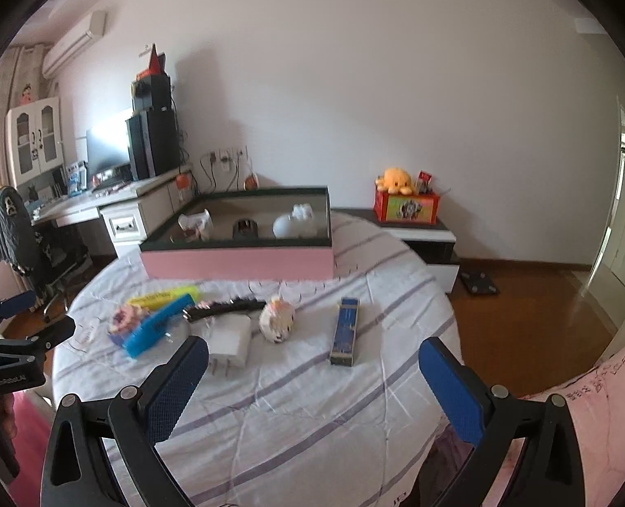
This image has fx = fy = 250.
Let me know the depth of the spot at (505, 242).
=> 1462 millimetres
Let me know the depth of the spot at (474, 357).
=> 931 millimetres
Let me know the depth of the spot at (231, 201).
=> 502 millimetres
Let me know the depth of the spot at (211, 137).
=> 1272 millimetres
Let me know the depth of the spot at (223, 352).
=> 194 millimetres
